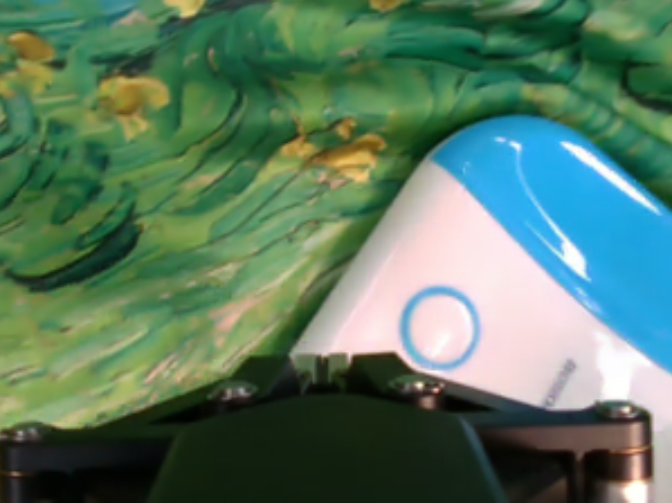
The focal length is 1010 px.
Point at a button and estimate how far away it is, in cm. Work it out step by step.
Pixel: (439, 315)
Opposite edges: (401, 328), (477, 328)
Size in pixels = 477 - 401 = 76 px
Physical size ~ 2.5 cm
Depth = focal length * physical size / size in pixels = 1010 * 2.5 / 76 = 33.2 cm
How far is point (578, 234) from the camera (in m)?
0.344
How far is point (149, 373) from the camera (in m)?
0.320
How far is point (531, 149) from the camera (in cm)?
34.6
